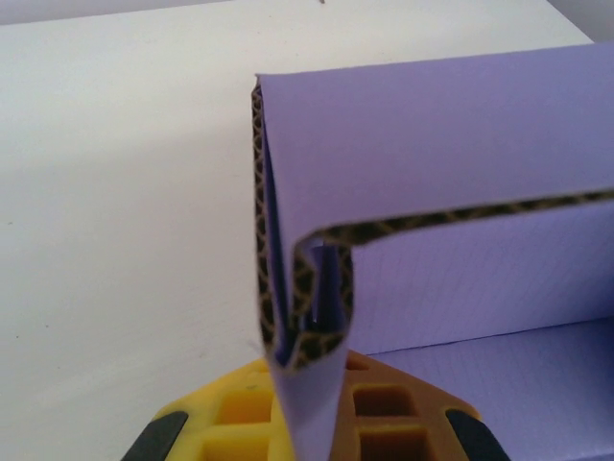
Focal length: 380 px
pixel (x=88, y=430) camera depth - 0.21 m
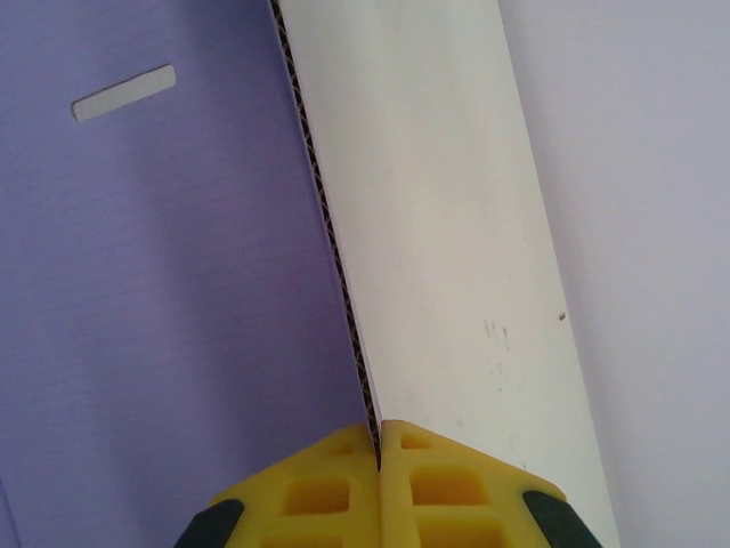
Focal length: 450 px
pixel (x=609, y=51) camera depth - 0.40 m
